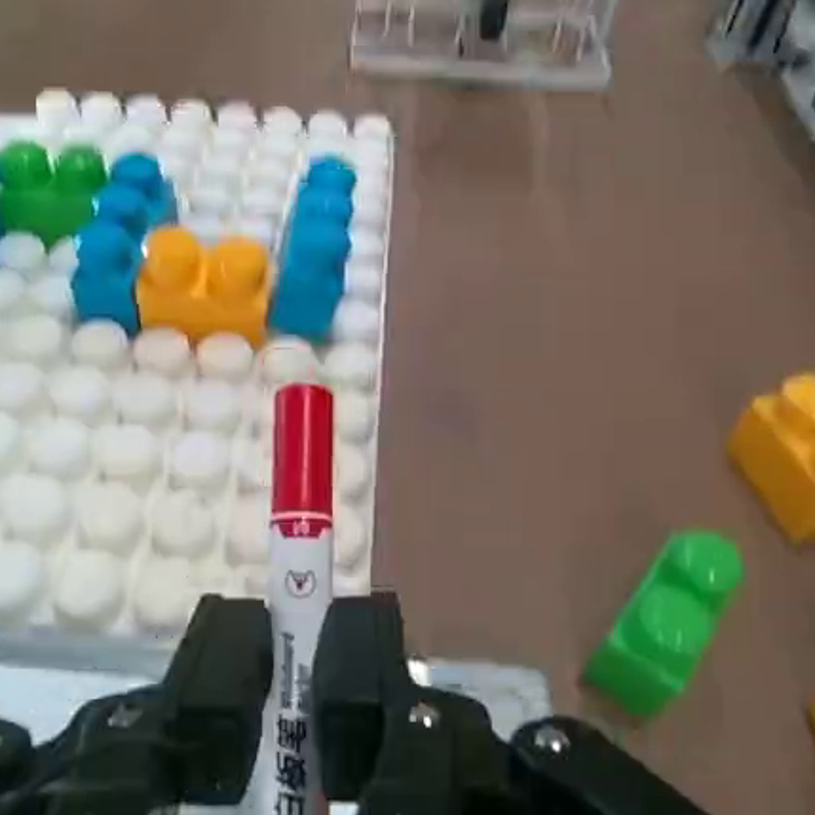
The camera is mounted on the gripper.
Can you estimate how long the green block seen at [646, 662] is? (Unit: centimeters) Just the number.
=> 7.7
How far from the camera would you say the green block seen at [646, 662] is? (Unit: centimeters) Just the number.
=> 27.5
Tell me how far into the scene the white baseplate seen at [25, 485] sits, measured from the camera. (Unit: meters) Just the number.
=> 0.307
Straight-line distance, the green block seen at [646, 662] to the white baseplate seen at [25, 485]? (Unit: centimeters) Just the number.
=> 25.7
